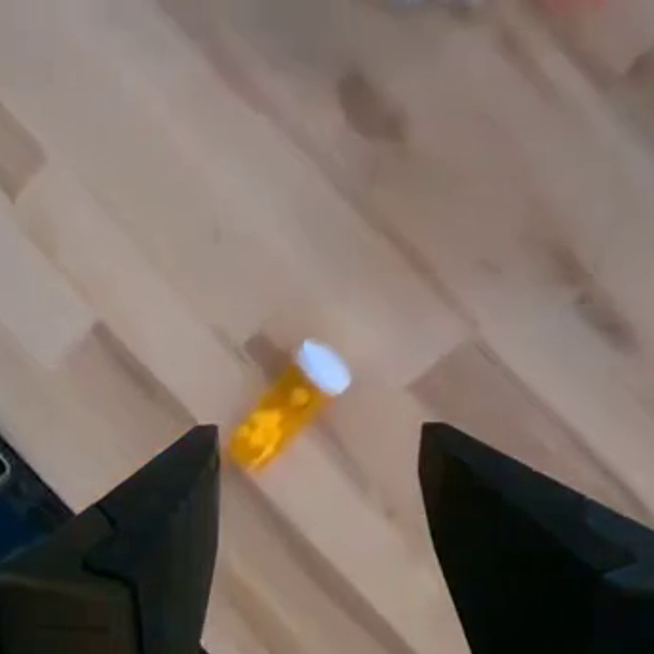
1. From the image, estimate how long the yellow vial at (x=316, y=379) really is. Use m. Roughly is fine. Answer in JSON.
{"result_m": 0.07}
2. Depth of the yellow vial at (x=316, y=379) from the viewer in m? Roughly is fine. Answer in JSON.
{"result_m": 0.27}
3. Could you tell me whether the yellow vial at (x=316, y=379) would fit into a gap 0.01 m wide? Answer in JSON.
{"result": false}
